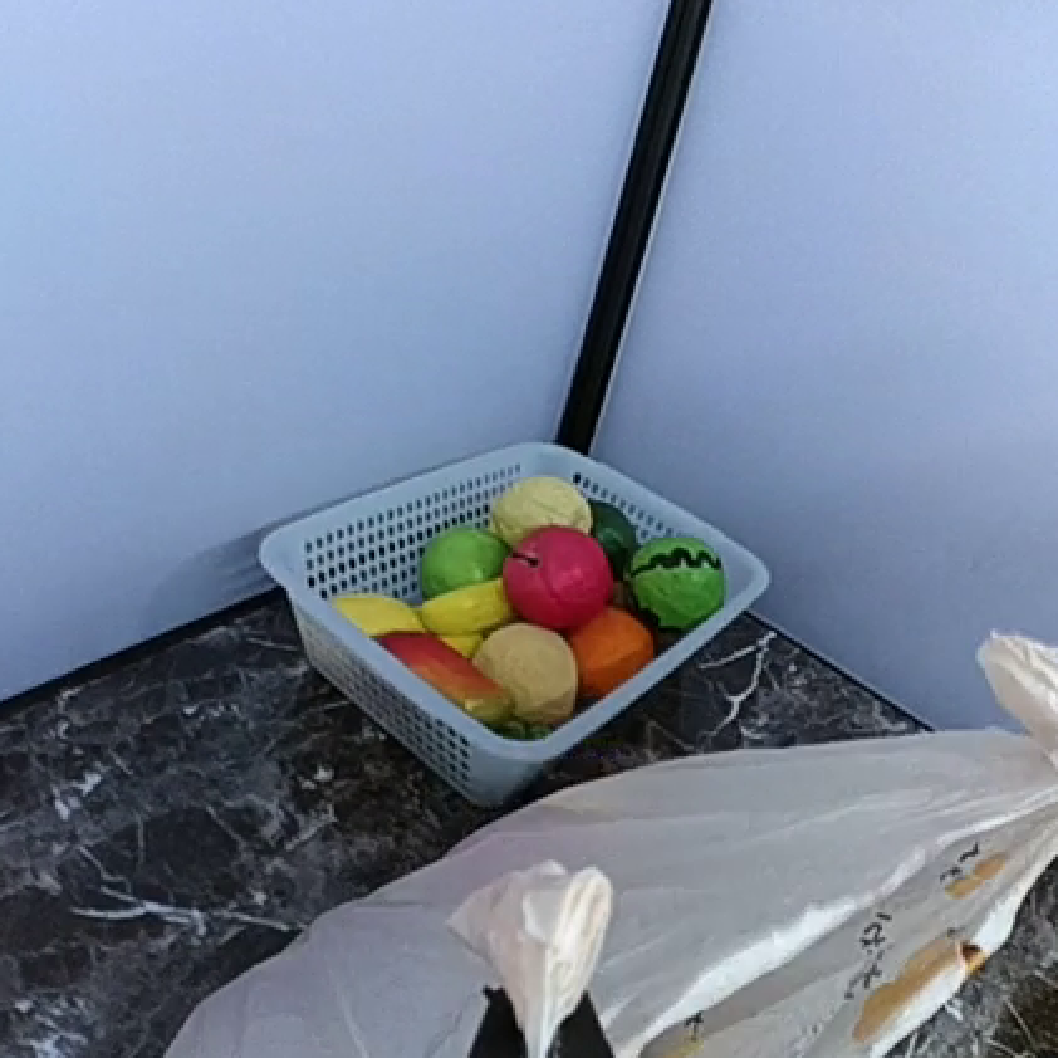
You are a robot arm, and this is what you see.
1. In the real world, how wide is the red fruit @ (556, 571)? Spell it out.
eight centimetres
2. How far is the red fruit @ (556, 571) from the white basket @ (360, 544)? Spell it out.
sixteen centimetres
3. Depth to the white basket, please. Spell it out.
sixty-six centimetres
